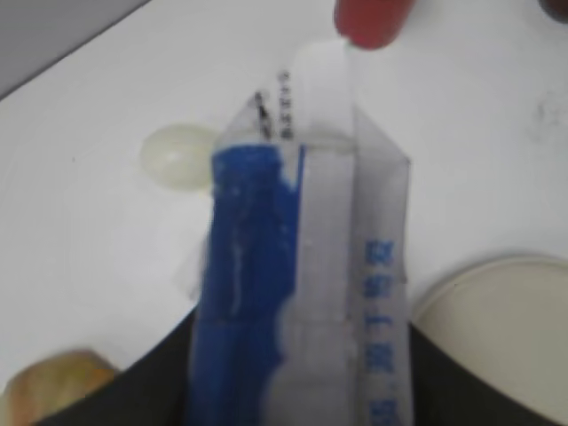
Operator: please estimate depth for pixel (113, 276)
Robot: It's 13.1 in away.
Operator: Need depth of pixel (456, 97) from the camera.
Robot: I'd estimate 14.2 in.
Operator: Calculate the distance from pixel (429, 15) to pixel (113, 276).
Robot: They're about 13.1 in apart.
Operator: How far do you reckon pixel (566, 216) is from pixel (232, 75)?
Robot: About 11.4 in apart.
